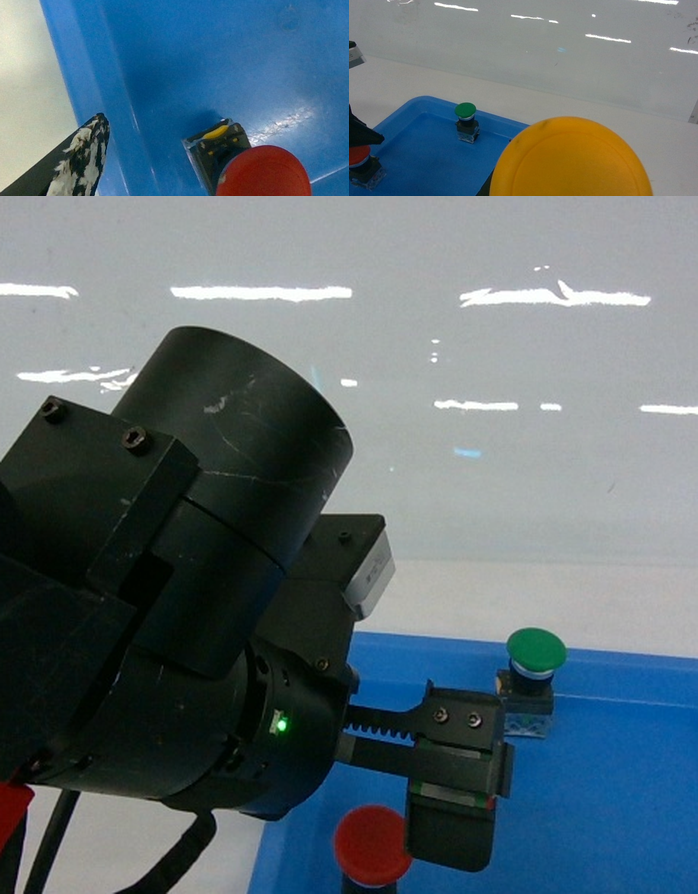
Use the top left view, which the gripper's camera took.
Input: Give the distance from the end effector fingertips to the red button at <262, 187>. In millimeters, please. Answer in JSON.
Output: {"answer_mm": 31}
